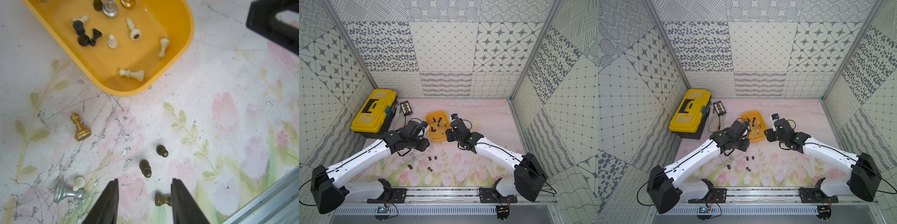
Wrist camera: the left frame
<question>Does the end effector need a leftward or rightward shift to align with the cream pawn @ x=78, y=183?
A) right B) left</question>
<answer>B</answer>
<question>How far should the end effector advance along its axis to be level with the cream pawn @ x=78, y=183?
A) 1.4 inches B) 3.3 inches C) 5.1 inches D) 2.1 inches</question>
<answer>B</answer>
